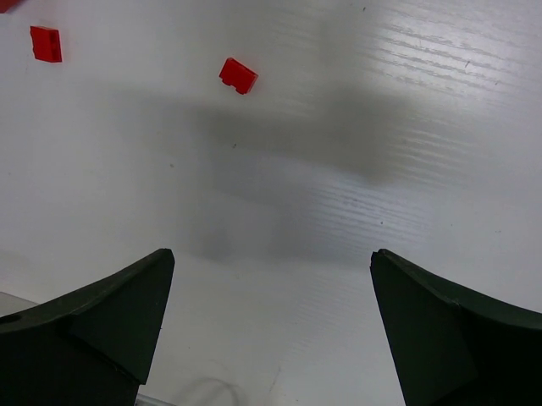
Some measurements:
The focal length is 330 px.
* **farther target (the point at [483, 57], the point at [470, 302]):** the point at [483, 57]
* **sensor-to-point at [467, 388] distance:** 7.6 cm
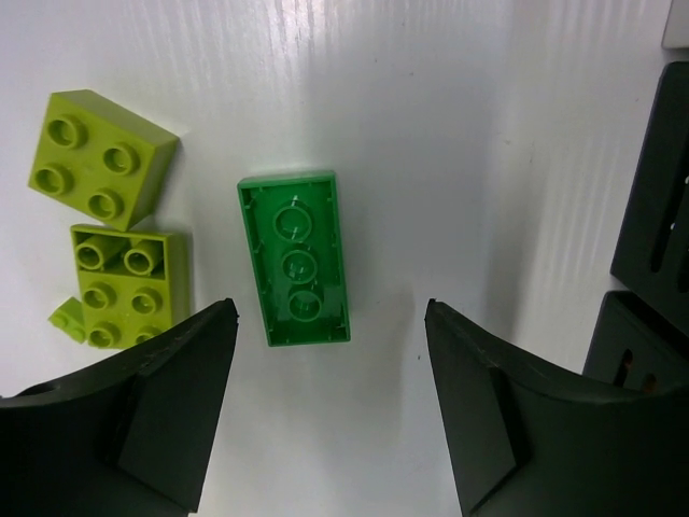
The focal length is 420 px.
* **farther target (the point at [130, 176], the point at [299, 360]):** the point at [299, 360]
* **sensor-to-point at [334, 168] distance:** 14.5 cm
